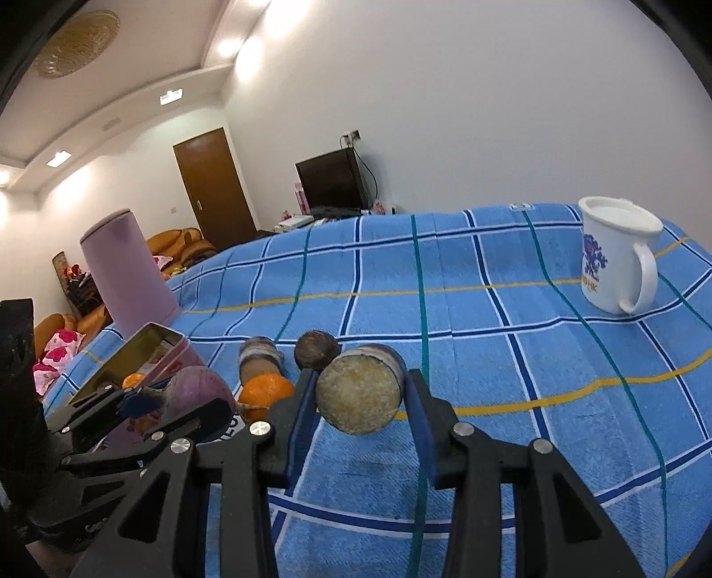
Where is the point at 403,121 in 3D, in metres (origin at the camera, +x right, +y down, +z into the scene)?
(0.250, -1.042, 1.265)

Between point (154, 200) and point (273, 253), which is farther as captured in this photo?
point (154, 200)

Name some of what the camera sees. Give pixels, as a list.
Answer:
- mug (616, 260)

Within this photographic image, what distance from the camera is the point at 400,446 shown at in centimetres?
15.3

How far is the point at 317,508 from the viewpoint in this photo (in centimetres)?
12.5

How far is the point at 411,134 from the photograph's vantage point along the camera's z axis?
4.210ft

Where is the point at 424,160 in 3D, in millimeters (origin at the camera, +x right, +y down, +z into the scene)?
(361, -809, 1327)

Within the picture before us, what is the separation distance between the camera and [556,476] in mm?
49

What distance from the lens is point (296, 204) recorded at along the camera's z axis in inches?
108.67

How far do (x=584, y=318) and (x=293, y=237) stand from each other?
1.287ft

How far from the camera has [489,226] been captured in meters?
0.297

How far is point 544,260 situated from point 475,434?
283mm

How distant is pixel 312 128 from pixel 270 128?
34.16 inches

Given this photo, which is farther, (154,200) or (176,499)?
(154,200)

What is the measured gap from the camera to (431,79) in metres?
0.978

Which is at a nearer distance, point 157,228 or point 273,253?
point 273,253

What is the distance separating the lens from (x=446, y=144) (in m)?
1.167

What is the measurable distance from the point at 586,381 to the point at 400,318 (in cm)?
17.8
